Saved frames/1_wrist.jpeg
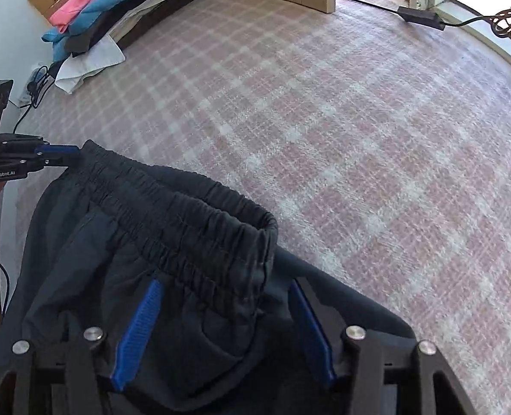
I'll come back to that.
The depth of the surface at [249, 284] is 141 millimetres.
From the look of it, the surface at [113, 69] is 364 millimetres from the camera.
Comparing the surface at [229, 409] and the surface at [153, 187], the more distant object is the surface at [153, 187].
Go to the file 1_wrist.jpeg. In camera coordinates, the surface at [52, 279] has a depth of 164 millimetres.
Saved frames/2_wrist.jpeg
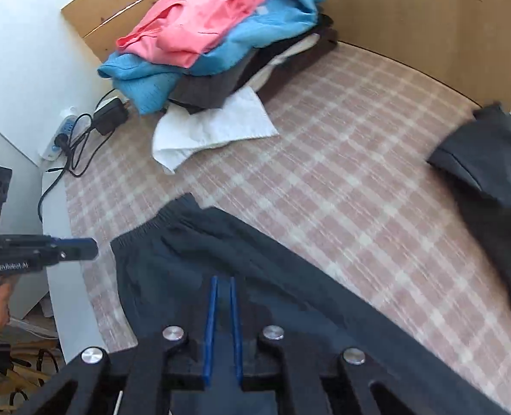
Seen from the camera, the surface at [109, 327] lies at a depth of 221 millimetres.
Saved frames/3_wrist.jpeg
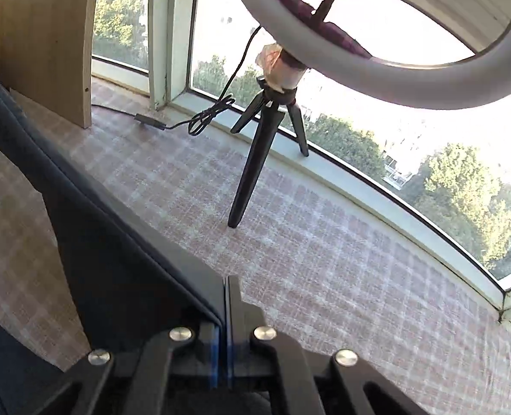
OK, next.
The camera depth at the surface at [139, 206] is 320 millimetres.
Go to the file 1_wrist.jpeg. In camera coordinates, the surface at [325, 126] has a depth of 199 millimetres.
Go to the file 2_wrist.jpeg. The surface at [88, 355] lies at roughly 55 millimetres from the camera.
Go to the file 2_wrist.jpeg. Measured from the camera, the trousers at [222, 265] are 223 millimetres away.
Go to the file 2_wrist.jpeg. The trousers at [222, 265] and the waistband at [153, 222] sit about 99 millimetres from each other.
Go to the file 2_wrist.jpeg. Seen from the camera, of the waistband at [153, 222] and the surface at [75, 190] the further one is the surface at [75, 190].
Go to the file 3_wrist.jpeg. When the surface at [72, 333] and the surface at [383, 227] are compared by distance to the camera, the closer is the surface at [72, 333].
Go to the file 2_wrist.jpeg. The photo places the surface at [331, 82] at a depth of 326 millimetres.
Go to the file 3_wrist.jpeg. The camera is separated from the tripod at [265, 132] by 269 millimetres.
